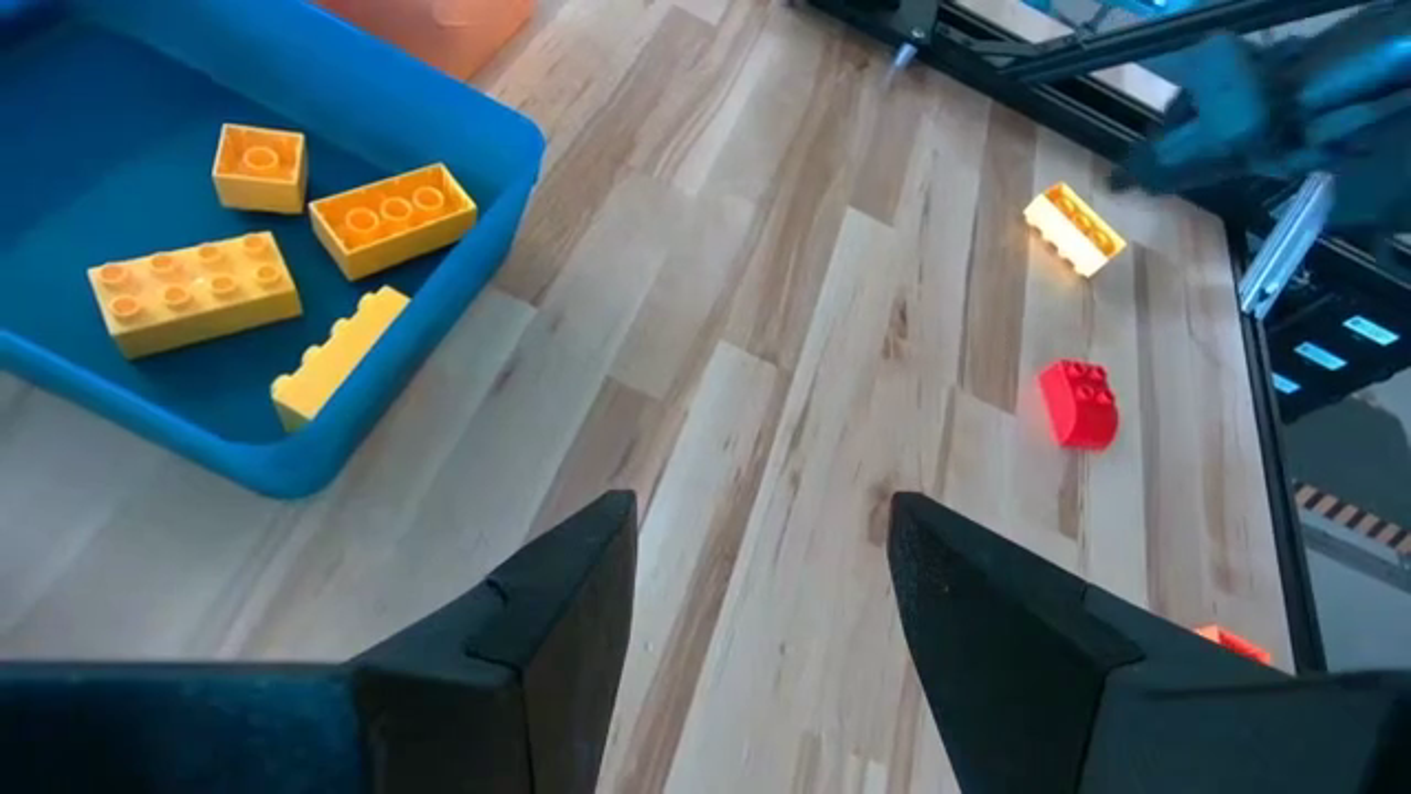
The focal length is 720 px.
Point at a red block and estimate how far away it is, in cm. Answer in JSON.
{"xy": [1081, 400], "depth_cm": 40.2}
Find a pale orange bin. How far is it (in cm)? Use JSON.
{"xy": [433, 36], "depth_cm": 36.6}
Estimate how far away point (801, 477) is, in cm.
34.7
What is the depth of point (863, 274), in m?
0.428
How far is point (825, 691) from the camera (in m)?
0.300
